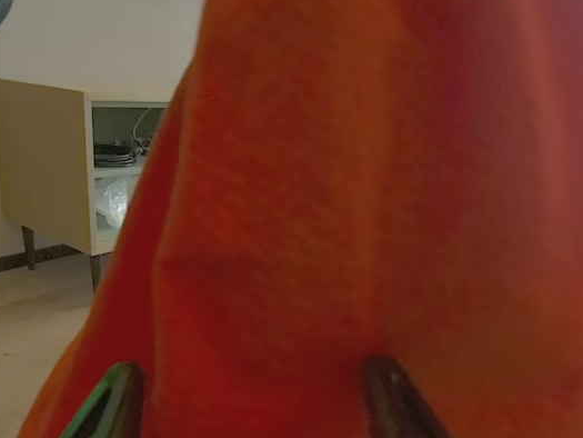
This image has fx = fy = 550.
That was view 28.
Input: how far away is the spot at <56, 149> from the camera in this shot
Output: Roughly 1.3 m.
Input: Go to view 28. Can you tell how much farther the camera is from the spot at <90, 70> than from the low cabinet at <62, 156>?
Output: Roughly 0.3 m.
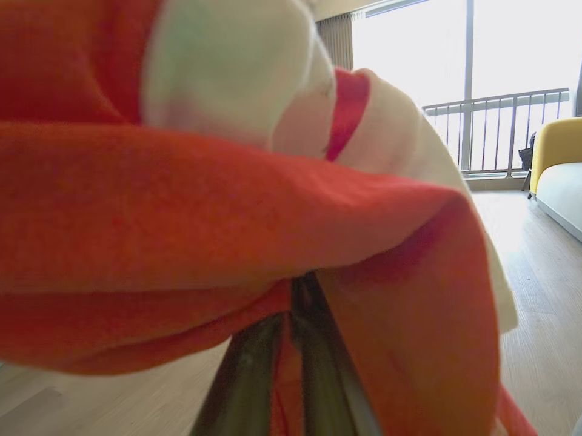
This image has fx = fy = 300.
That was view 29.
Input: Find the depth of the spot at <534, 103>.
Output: Roughly 2.9 m.
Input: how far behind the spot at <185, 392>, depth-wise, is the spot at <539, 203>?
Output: Roughly 1.3 m.
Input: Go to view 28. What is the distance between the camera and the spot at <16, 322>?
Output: Roughly 1.2 m.
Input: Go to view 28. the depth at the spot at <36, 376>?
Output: Roughly 1.0 m.
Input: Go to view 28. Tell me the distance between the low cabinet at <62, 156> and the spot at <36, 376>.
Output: Roughly 0.5 m.
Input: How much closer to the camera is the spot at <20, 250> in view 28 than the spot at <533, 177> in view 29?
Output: 0.9 m.
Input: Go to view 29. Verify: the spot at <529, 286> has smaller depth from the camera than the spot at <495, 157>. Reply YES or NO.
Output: YES.
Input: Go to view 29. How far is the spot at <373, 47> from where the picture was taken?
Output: Roughly 3.4 m.
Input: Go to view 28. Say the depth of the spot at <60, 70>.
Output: Roughly 1.5 m.
